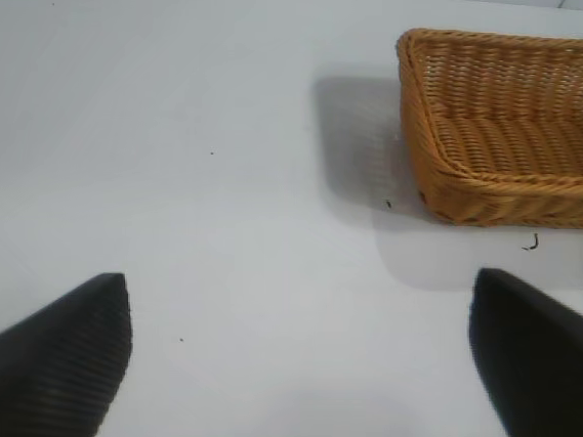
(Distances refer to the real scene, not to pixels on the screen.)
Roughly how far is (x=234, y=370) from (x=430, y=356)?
0.148m

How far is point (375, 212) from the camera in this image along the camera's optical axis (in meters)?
0.471

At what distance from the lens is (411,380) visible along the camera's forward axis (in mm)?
387

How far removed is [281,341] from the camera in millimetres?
394

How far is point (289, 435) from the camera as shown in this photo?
1.177 feet

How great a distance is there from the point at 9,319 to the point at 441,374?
316 millimetres

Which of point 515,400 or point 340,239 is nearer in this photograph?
point 515,400

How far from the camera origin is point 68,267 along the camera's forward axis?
41.2cm

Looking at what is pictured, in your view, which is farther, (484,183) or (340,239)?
(340,239)

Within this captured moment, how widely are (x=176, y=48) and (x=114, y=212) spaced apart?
0.224m

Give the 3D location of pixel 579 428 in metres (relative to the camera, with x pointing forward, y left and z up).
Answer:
(0.080, -0.044, -0.032)

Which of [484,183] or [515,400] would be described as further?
[484,183]

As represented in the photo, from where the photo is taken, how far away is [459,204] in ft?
1.350

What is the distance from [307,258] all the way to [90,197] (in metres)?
0.192

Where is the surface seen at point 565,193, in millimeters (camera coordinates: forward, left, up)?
(375, -199, 18)

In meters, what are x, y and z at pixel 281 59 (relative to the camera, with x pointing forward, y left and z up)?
(0.580, 0.012, 0.178)

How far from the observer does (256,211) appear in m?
0.458

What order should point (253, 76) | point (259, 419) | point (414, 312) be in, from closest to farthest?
point (259, 419)
point (414, 312)
point (253, 76)

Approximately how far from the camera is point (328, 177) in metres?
0.489

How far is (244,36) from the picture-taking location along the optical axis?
598 millimetres

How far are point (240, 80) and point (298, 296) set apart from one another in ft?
0.845

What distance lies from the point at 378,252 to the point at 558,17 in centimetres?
48.8

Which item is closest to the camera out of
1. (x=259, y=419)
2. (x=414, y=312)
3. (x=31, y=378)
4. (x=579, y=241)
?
(x=31, y=378)
